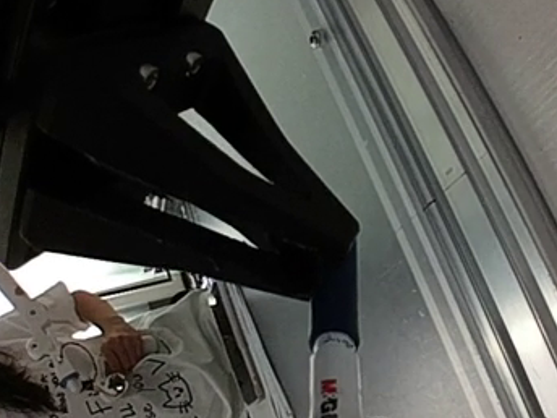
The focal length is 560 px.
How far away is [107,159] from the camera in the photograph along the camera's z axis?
12.1 cm

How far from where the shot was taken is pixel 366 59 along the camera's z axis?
28.8cm

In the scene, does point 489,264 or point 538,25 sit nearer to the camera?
point 538,25

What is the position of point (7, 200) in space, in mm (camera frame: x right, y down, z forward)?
(-70, -1, 133)

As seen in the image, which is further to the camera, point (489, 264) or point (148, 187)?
point (489, 264)

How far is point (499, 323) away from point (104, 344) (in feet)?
2.782

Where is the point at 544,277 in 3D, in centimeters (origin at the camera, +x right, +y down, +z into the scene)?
(10.4, 2.9, 20.2)

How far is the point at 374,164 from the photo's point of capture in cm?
29.6

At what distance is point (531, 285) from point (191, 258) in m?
0.149

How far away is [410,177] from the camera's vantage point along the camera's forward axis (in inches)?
10.72

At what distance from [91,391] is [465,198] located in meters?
0.872

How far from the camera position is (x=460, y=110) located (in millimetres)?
228

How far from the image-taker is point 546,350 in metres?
0.207

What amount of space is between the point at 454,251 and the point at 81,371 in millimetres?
848

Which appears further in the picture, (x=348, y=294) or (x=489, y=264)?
(x=489, y=264)

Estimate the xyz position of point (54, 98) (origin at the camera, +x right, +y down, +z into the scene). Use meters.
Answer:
(-0.050, -0.024, 0.116)

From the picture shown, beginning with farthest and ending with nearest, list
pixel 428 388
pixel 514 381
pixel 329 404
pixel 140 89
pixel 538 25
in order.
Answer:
pixel 428 388 > pixel 514 381 > pixel 538 25 > pixel 140 89 > pixel 329 404

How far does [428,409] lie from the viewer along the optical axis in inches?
11.69

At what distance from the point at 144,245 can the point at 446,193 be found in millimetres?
161

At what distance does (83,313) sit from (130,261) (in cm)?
89.8

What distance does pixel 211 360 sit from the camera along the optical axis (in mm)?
944

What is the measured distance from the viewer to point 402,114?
0.274 metres

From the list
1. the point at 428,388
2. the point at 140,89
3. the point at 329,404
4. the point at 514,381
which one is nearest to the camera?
the point at 329,404
